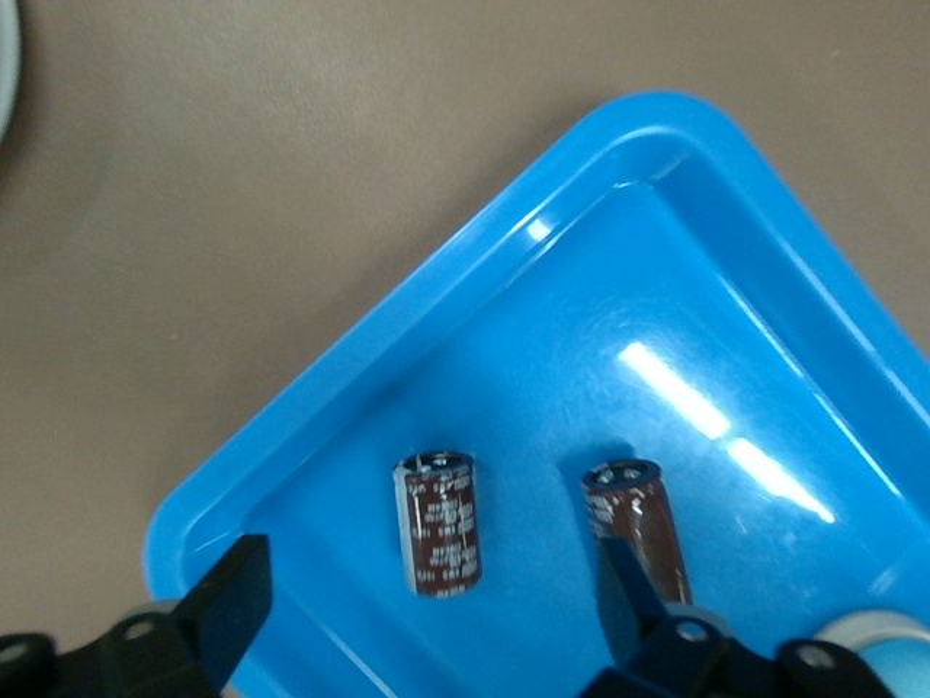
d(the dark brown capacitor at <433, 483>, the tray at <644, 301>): 10.4 centimeters
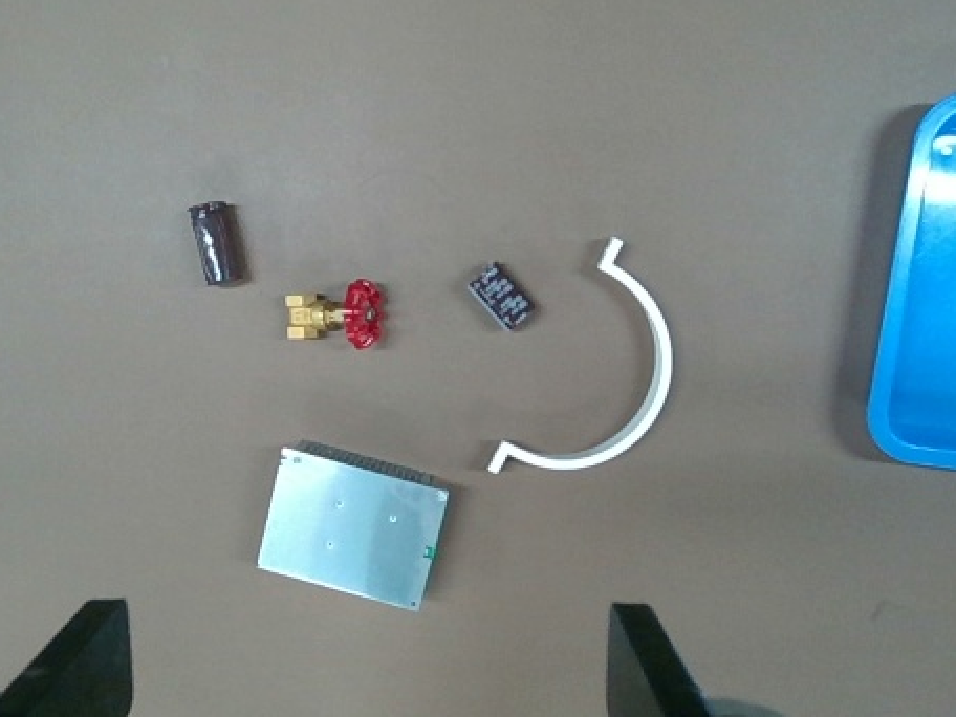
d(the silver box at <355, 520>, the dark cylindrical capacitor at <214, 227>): 24.6 centimeters
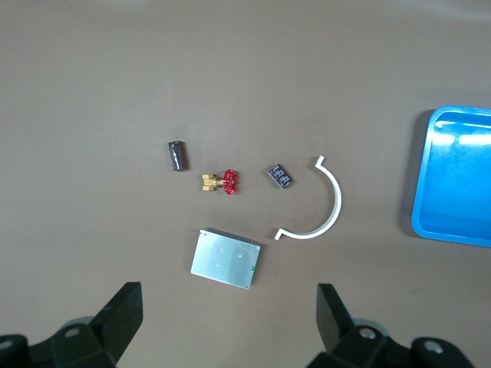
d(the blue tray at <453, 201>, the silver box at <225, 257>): 48.4 centimeters
